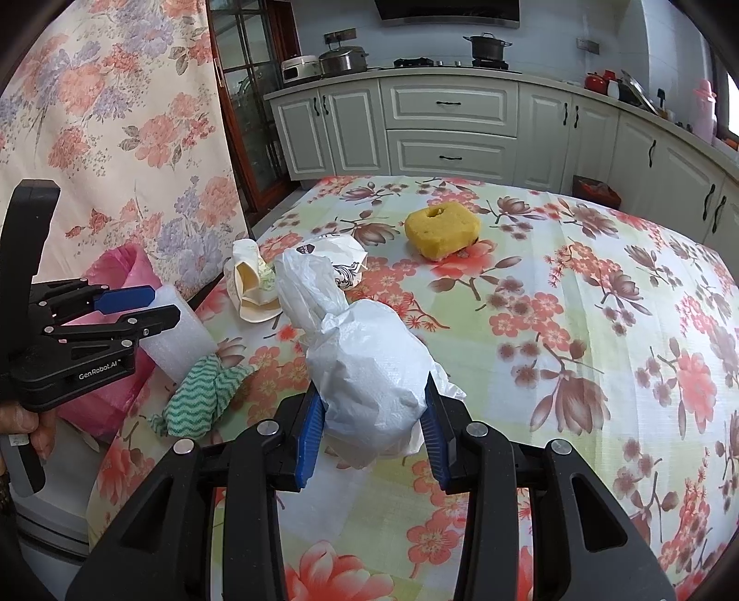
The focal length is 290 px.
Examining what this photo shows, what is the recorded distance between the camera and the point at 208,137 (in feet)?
1.588

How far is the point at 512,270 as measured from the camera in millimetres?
246

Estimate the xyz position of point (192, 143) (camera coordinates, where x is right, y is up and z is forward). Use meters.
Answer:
(-0.389, 0.353, 0.455)

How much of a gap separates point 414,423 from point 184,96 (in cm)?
70.1

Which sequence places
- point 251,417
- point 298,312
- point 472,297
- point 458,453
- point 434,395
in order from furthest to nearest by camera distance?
point 472,297 > point 251,417 > point 298,312 > point 434,395 > point 458,453

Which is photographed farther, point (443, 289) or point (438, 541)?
point (443, 289)

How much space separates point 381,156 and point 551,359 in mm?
1667

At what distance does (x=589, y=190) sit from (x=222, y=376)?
5.171 ft

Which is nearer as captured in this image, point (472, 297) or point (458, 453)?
point (458, 453)

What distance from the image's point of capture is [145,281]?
239mm

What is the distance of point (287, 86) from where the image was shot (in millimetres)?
1477

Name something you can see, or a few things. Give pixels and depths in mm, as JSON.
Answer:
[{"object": "white plastic bag", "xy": [365, 369], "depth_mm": 99}]

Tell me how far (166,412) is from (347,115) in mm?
1736

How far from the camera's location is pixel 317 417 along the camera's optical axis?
9.3 cm

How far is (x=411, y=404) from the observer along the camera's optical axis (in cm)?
9.7

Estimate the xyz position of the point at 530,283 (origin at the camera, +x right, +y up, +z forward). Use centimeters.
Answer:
(14.6, 2.1, 23.2)

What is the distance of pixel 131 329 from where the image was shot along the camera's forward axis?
0.127 metres

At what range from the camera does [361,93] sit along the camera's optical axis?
127.9cm
